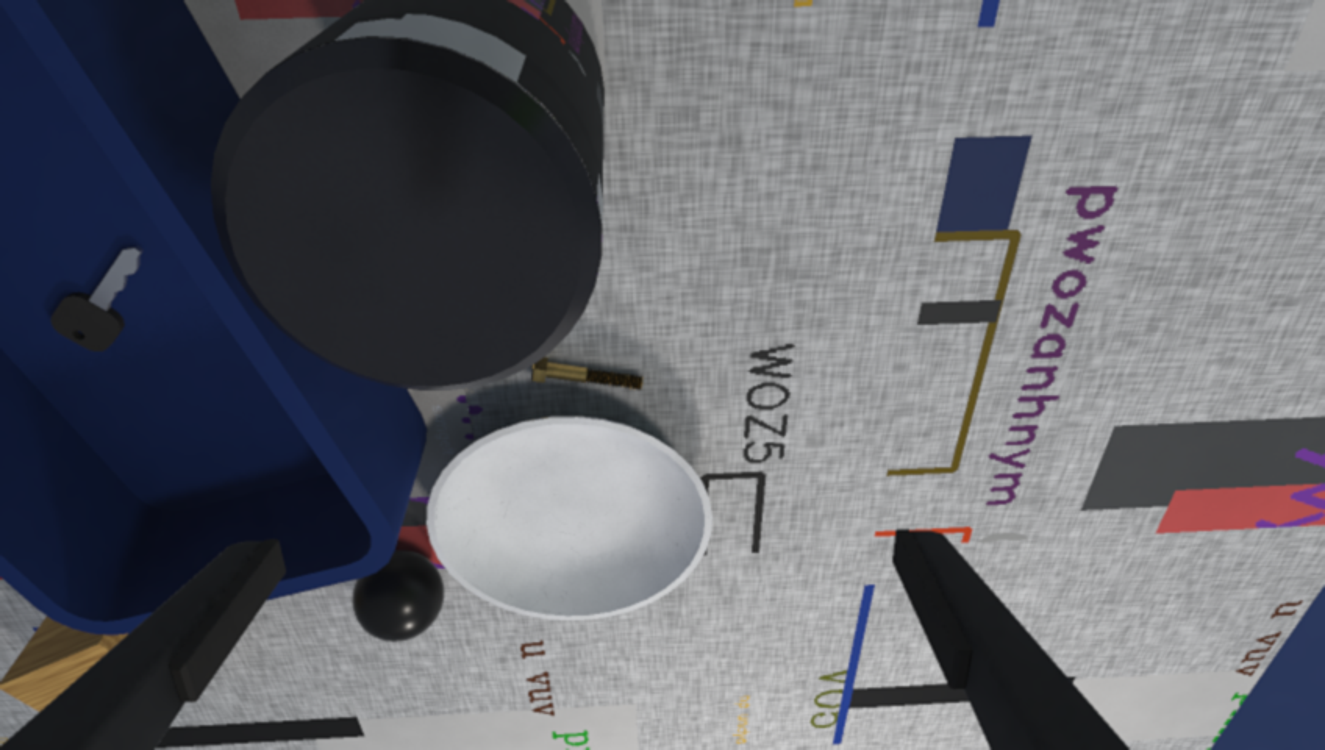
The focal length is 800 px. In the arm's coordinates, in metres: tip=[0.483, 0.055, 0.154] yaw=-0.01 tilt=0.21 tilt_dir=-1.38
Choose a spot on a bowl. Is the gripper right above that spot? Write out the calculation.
Bowl: pixel (569, 517)
Spot straight below the gripper: (600, 135)
Offset right in the image ≈ -0.022 m
Offset up in the image ≈ -0.164 m
Image right, in the arm's axes = (cos(yaw), sin(yaw)) = (cos(-0.01), sin(-0.01)) = (1.000, -0.010)
Image up, in the arm's axes = (-sin(yaw), cos(yaw)) = (0.010, 1.000)
Move = offset right * image right + offset up * image up = -0.022 * (1.000, -0.010) + (-0.164) * (0.010, 1.000) = (-0.024, -0.164) m
Goal = tip + move = (0.483, 0.055) + (-0.024, -0.164) = (0.459, -0.109) m
Distance to move = sqrt((-0.024)^2 + (-0.164)^2) = 0.166 m
Lined up (within 0.02 m)? 0.166 >= 0.02, so no
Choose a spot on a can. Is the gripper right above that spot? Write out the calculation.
Can: pixel (421, 189)
Spot straight below the gripper: (600, 135)
Offset right in the image ≈ -0.031 m
Offset up in the image ≈ 0.027 m, ignoring height (the point only appears below the landing spot because of the viewpoint)
Image right, in the arm's axes = (cos(yaw), sin(yaw)) = (cos(-0.01), sin(-0.01)) = (1.000, -0.010)
Image up, in the arm's axes = (-sin(yaw), cos(yaw)) = (0.010, 1.000)
Move = offset right * image right + offset up * image up = -0.031 * (1.000, -0.010) + 0.027 * (0.010, 1.000) = (-0.031, 0.027) m
Goal = tip + move = (0.483, 0.055) + (-0.031, 0.027) = (0.452, 0.082) m
Distance to move = sqrt((-0.031)^2 + 0.027^2) = 0.041 m
Lined up (within 0.02 m)? 0.041 >= 0.02, so no
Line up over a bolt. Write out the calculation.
Bolt: pixel (583, 375)
Spot straight below the gripper: (600, 135)
Offset right in the image ≈ -0.011 m
Offset up in the image ≈ -0.088 m
Image right, in the arm's axes = (cos(yaw), sin(yaw)) = (cos(-0.01), sin(-0.01)) = (1.000, -0.010)
Image up, in the arm's axes = (-sin(yaw), cos(yaw)) = (0.010, 1.000)
Move = offset right * image right + offset up * image up = -0.011 * (1.000, -0.010) + (-0.088) * (0.010, 1.000) = (-0.012, -0.088) m
Goal = tip + move = (0.483, 0.055) + (-0.012, -0.088) = (0.471, -0.033) m
Distance to move = sqrt((-0.012)^2 + (-0.088)^2) = 0.089 m
Lined up already (within 0.02 m)? 0.089 >= 0.02, so no
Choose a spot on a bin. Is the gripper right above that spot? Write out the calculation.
Bin: pixel (174, 383)
Spot straight below the gripper: (600, 135)
Offset right in the image ≈ -0.162 m
Offset up in the image ≈ -0.088 m
Image right, in the arm's axes = (cos(yaw), sin(yaw)) = (cos(-0.01), sin(-0.01)) = (1.000, -0.010)
Image up, in the arm's axes = (-sin(yaw), cos(yaw)) = (0.010, 1.000)
Move = offset right * image right + offset up * image up = -0.162 * (1.000, -0.010) + (-0.088) * (0.010, 1.000) = (-0.163, -0.086) m
Goal = tip + move = (0.483, 0.055) + (-0.163, -0.086) = (0.320, -0.031) m
Distance to move = sqrt((-0.163)^2 + (-0.086)^2) = 0.184 m
Lined up (within 0.02 m)? 0.184 >= 0.02, so no
